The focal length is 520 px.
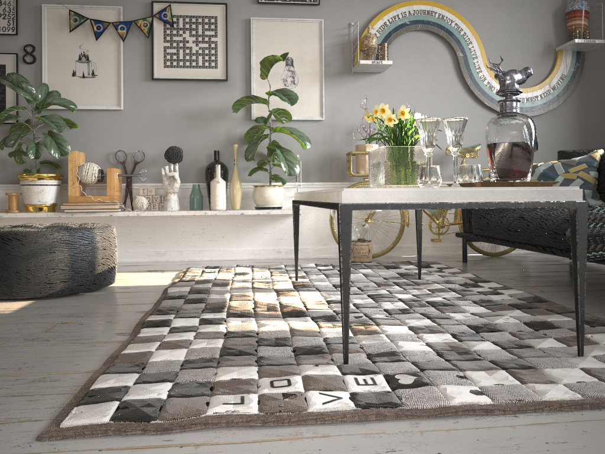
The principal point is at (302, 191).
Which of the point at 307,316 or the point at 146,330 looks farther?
the point at 307,316

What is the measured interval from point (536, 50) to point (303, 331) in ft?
12.0

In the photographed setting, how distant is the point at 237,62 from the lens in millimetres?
4112

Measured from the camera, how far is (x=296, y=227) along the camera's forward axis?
2850mm

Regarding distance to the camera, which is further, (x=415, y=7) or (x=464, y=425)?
(x=415, y=7)

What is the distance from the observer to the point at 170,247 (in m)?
4.04

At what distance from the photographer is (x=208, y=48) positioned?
13.3 feet

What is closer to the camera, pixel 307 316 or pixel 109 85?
pixel 307 316

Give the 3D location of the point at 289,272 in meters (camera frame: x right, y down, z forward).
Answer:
(-0.08, 0.50, 3.21)

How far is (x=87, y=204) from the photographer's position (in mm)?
3703

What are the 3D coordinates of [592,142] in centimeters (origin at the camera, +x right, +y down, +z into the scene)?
(246, -41, 443)

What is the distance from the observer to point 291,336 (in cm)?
174

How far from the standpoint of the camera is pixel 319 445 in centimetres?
102

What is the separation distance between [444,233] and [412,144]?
6.86 feet

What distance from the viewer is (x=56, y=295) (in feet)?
8.49

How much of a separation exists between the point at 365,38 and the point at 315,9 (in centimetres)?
48

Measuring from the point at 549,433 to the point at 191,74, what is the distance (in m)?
3.57

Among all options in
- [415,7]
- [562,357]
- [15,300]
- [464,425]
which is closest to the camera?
[464,425]

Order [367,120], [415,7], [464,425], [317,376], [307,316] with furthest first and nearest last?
1. [415,7]
2. [367,120]
3. [307,316]
4. [317,376]
5. [464,425]

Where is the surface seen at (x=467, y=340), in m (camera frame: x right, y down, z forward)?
(0.53, 0.48, 1.70)

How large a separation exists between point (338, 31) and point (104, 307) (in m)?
2.84

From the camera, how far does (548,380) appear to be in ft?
4.30

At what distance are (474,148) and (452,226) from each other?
68 cm
